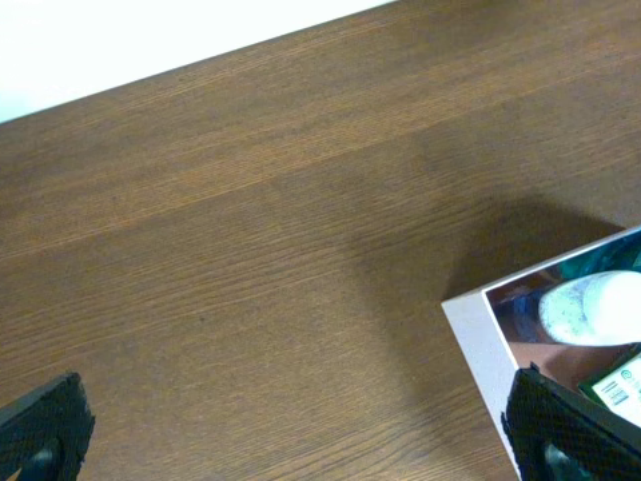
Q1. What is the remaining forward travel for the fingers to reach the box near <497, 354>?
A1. 16.7 centimeters.

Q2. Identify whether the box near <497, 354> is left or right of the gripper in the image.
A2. Right for the box near <497, 354>.

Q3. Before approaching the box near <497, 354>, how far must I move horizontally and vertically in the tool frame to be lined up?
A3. It's 13.7 centimeters to the right and 13.2 centimeters down.

